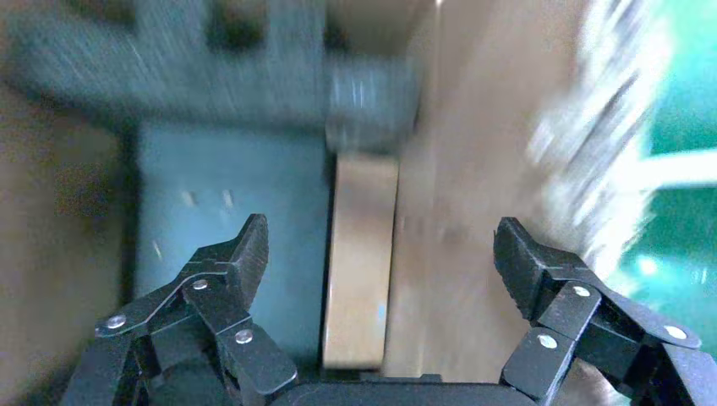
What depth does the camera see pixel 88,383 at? Depth: 7.3 cm.
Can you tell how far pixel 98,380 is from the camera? 7.3 cm, roughly.
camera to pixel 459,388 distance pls 7.0 cm from the camera.
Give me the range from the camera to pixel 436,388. The depth is 7.1 cm.
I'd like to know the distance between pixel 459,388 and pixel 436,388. Looks like 0.4 cm.
